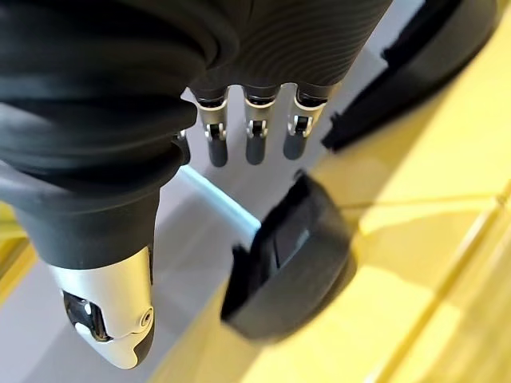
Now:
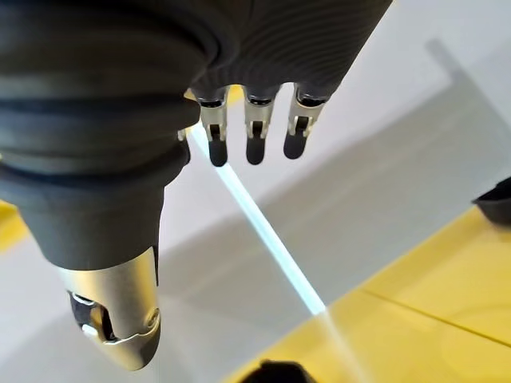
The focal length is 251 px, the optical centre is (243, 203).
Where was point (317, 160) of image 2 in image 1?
[241, 128]
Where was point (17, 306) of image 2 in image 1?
[45, 316]
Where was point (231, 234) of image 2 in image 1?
[194, 205]
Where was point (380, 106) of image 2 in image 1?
hidden
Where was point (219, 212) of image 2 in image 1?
[179, 191]
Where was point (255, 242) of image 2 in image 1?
[215, 205]
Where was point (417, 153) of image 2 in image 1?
hidden
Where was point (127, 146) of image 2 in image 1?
on the gripper
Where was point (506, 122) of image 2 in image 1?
[371, 55]
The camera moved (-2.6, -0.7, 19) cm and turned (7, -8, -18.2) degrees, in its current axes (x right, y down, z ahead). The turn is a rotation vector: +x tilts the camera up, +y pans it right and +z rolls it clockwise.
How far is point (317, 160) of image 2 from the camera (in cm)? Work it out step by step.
Same point in image 1: (241, 128)
Lens distortion: small
Corrected for the turn = (241, 128) rotated by (-7, 8, 18.2) degrees = (294, 168)
Parallax in x = 294 - 317 = -23 px
Pixels from centre = 294 - 243 = 51 px
Depth = (focal length · move right - pixels from centre · move ahead) / parallax = (251 · (-2.6) - 51 · 19) / (-23) = (-652.6 - 969) / (-23) = -1621.6 / (-23) = 70.5 cm
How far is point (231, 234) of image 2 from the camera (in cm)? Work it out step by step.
Same point in image 1: (194, 205)
Lens distortion: small
Corrected for the turn = (194, 205) rotated by (-7, 8, 18.2) degrees = (226, 225)
Parallax in y = 225 - 234 = -9 px, too small to triangulate
Estimated depth ≈ 67.4 cm
